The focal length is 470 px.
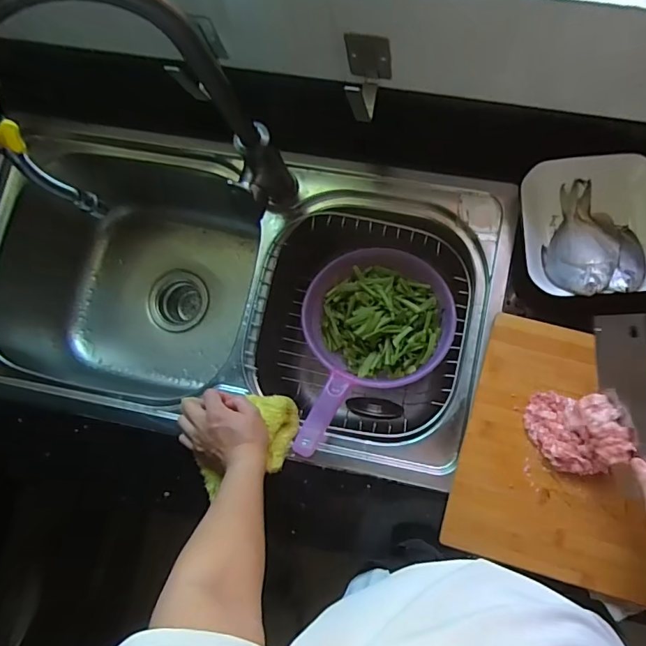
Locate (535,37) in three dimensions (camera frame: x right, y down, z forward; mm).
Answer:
(278, -368, 617)

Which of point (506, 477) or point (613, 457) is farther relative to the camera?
point (506, 477)

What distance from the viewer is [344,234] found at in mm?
707

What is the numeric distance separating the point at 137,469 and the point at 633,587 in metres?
1.043

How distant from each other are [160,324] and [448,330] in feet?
1.784

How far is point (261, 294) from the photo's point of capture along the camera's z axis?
2.271 feet

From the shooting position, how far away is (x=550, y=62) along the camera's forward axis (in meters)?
0.622

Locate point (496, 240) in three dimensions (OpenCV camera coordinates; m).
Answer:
(0.233, -0.108, 0.619)

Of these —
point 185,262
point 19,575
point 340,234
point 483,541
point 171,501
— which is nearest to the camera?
point 483,541

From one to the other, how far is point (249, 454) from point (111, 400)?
285 mm

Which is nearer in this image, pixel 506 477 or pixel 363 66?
pixel 506 477

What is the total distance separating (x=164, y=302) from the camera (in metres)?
0.939

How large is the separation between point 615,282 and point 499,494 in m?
0.288

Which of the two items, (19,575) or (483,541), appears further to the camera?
(19,575)

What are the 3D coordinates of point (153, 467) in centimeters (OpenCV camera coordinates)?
(-41.6, 36.6, 120.9)

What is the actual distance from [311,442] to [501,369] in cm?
25.9

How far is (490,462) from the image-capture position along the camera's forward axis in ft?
1.773

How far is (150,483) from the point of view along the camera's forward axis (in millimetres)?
1214

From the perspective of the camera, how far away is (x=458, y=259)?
66.1 centimetres

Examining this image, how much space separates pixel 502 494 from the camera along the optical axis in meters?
0.530

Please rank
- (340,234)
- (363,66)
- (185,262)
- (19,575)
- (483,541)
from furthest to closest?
1. (185,262)
2. (19,575)
3. (340,234)
4. (363,66)
5. (483,541)

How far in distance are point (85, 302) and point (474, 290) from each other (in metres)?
0.720

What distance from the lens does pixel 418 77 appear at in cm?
60.8
